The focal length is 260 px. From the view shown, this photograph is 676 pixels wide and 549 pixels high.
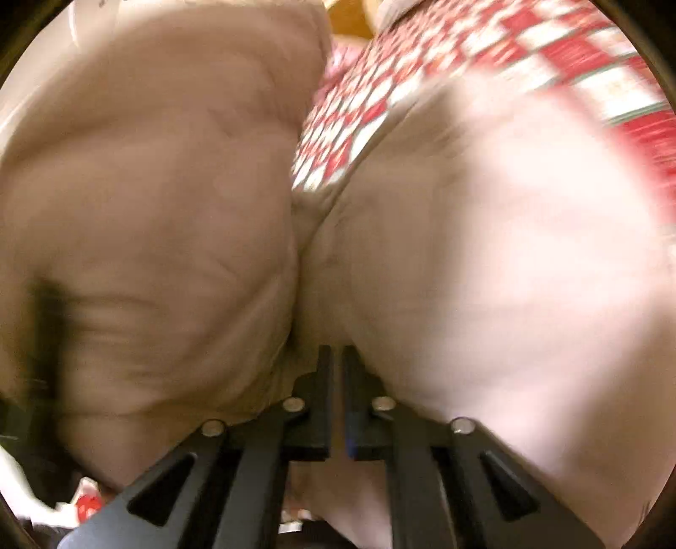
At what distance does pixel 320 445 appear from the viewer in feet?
0.210

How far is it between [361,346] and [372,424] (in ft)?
0.142

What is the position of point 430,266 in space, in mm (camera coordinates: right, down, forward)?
(35, -4, 91)

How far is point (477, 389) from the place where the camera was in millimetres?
70

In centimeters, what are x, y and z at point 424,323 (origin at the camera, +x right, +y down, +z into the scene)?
(3.2, 1.6, 8.8)

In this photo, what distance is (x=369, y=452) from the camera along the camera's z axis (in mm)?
63

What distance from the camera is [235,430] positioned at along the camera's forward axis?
0.067 metres

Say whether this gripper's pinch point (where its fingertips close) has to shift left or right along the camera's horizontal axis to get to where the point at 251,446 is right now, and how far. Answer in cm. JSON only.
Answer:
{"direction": "left", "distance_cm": 2.4}

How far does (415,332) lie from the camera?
0.299 feet

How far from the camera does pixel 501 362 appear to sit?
0.210 ft

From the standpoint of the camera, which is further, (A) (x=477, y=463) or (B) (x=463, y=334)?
(B) (x=463, y=334)

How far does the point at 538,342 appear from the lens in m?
0.056

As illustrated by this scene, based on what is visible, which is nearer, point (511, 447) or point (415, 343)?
point (511, 447)

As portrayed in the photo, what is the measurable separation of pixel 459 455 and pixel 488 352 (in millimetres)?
32

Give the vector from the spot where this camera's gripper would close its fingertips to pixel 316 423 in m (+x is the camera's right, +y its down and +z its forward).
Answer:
(-0.007, 0.009, -0.057)

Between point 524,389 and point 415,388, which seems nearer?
point 524,389

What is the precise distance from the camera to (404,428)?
6.4 centimetres

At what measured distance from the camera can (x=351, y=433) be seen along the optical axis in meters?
0.068

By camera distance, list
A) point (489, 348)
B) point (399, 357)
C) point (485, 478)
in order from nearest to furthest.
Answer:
point (485, 478) < point (489, 348) < point (399, 357)

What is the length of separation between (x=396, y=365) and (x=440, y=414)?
0.026 meters

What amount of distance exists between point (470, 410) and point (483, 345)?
22 millimetres

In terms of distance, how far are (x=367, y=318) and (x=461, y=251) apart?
0.050m

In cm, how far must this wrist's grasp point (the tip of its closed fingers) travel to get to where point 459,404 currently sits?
7.0

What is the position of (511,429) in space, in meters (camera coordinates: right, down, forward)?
(0.052, 0.045, 0.055)

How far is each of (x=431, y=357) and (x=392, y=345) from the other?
0.062 feet

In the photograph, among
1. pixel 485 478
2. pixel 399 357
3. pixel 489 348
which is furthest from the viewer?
pixel 399 357
